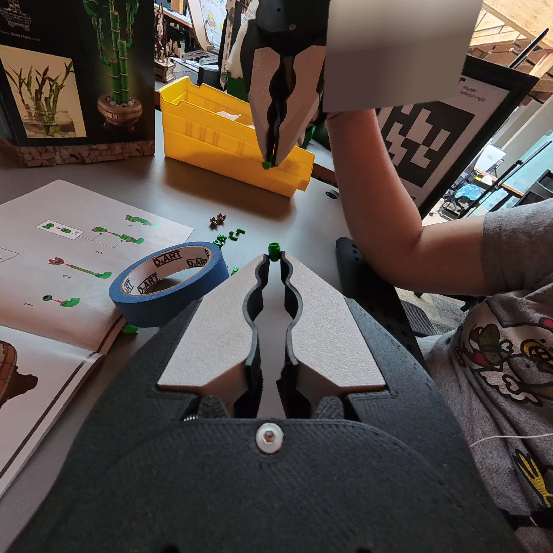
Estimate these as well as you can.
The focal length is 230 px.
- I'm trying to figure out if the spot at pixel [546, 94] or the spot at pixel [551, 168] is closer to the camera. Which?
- The spot at pixel [551, 168] sits closer.
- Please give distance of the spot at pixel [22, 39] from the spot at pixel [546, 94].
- Best guess: 8117 mm.
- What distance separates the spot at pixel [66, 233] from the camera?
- It's about 247 mm away.
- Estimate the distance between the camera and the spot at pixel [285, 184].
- I'd estimate 488 mm.
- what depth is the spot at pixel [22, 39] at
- About 233 mm.
